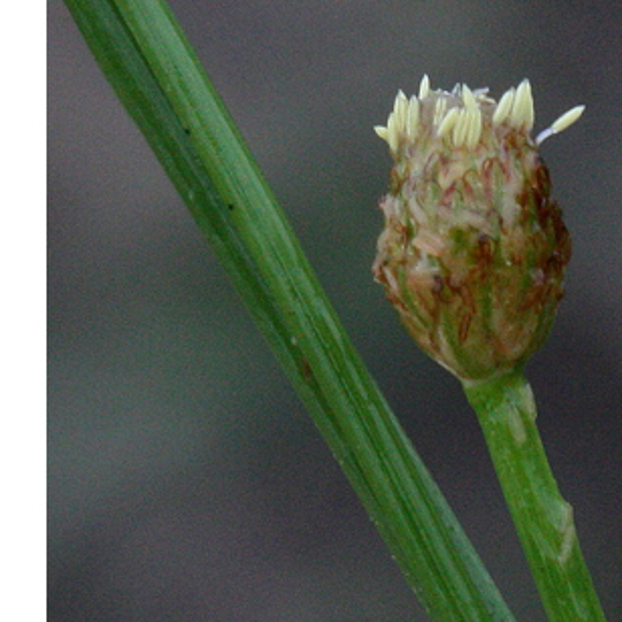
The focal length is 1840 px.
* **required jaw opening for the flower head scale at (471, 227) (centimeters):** 0.7
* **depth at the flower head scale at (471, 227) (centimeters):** 7.5
